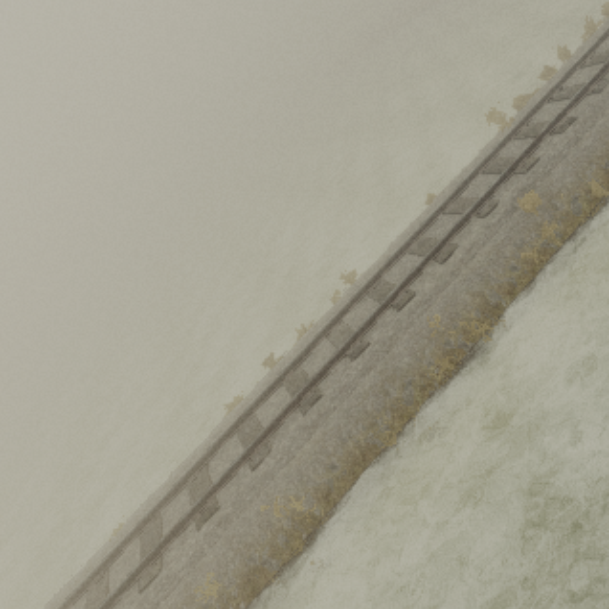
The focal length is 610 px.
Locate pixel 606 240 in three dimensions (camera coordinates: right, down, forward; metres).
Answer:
(5.89, -1.27, 11.25)

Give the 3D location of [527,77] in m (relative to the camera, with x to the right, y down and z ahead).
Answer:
(8.27, -8.42, 20.80)

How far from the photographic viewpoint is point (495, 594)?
8.45 m

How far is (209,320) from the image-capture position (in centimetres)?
2980

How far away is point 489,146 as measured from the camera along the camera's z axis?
16.4m

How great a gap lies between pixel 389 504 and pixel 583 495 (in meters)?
3.80

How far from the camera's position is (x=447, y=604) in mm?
8964

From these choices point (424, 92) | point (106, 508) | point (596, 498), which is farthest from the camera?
point (424, 92)

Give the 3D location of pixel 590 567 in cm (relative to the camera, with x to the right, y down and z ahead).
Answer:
(348, 309, 759)

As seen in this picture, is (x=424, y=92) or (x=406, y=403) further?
(x=424, y=92)

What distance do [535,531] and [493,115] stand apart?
41.3 ft

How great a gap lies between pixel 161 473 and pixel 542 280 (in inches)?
536

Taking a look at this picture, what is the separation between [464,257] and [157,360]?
2133 centimetres

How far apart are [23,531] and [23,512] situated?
2.13 m

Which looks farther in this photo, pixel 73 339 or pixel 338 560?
pixel 73 339

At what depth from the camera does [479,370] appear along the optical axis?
37.2 ft

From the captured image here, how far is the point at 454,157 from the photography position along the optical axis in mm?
20655

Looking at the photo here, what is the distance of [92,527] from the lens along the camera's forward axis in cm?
2143

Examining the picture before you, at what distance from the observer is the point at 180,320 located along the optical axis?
3374cm

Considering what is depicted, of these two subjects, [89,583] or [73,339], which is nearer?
[89,583]

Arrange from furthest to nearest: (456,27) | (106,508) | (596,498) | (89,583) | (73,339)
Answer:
1. (73,339)
2. (456,27)
3. (106,508)
4. (89,583)
5. (596,498)
